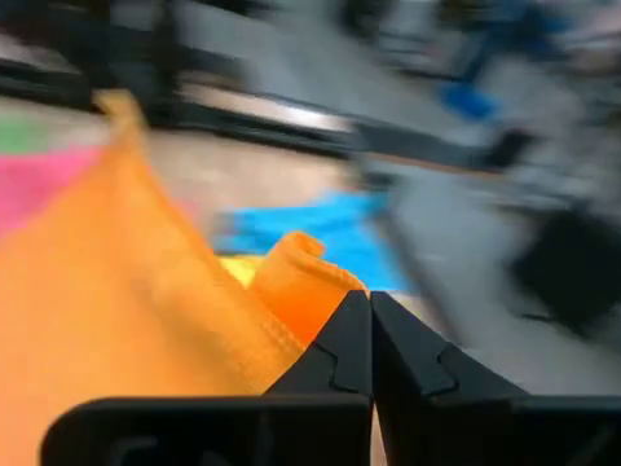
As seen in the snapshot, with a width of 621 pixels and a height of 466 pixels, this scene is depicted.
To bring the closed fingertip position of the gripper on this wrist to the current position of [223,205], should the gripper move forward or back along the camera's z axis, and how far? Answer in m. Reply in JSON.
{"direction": "forward", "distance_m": 0.521}

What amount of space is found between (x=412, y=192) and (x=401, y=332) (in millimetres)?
2565

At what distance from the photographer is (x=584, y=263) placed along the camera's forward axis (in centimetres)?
202.8

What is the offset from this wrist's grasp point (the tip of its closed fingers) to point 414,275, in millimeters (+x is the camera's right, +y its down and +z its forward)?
(150, 48, 558)

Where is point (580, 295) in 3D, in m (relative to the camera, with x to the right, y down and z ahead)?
(1.377, 0.320, 2.049)

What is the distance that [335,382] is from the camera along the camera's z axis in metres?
0.06

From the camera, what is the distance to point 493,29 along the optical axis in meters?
3.38

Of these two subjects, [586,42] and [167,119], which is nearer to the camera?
[167,119]

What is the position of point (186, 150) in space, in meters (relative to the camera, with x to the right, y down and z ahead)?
(-0.199, -0.133, 0.695)

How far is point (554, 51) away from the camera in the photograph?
10.394ft

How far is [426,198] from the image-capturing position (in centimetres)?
257.5

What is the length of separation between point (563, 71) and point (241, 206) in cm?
348.4

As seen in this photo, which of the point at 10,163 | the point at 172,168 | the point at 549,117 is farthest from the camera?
the point at 549,117

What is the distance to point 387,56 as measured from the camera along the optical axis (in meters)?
3.90

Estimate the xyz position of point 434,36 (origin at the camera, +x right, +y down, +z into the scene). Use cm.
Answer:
(110.1, -174.2, 367.2)

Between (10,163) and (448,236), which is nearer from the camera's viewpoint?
(10,163)

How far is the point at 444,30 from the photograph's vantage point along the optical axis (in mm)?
3613

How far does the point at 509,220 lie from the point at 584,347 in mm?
1000

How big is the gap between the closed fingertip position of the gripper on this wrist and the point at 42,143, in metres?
0.61

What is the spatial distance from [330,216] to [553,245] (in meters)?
1.92

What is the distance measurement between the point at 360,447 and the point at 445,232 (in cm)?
247.5

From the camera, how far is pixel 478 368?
0.07 metres

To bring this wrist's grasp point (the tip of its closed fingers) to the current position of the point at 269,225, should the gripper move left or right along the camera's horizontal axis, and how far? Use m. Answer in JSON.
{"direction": "left", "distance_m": 0.075}

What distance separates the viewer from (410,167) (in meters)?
2.77

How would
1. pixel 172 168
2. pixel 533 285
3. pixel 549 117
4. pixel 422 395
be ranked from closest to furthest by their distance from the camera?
pixel 422 395
pixel 172 168
pixel 533 285
pixel 549 117

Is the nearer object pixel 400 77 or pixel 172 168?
pixel 172 168

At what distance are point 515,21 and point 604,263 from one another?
227.7 centimetres
